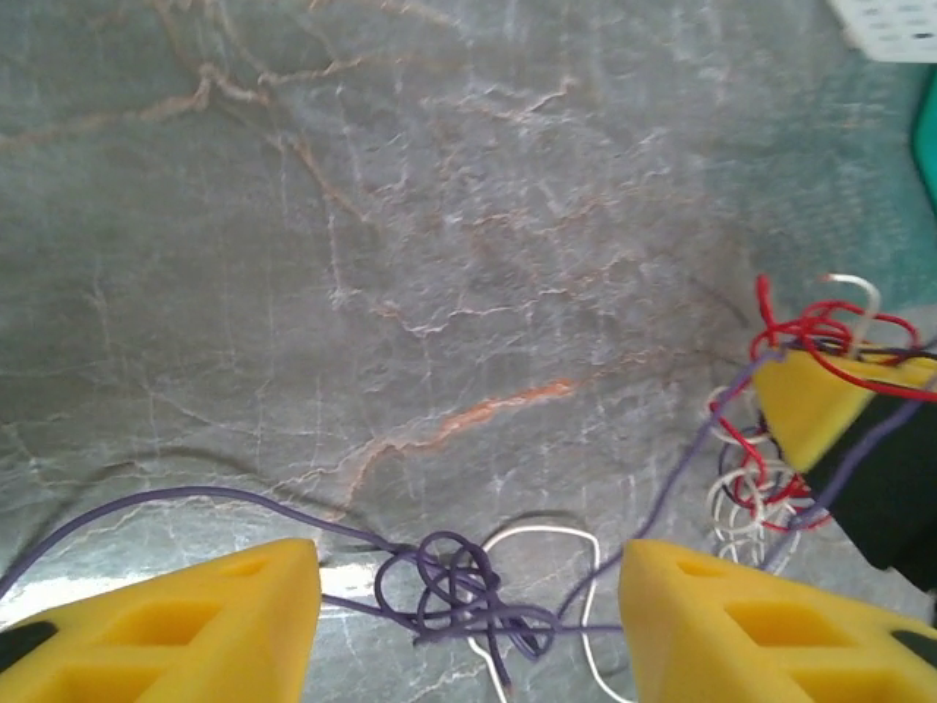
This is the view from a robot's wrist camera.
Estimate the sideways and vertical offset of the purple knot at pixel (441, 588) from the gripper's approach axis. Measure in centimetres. 0.8 centimetres to the left, 6.3 centimetres down
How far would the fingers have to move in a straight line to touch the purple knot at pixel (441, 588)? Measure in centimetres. around 8.2 centimetres
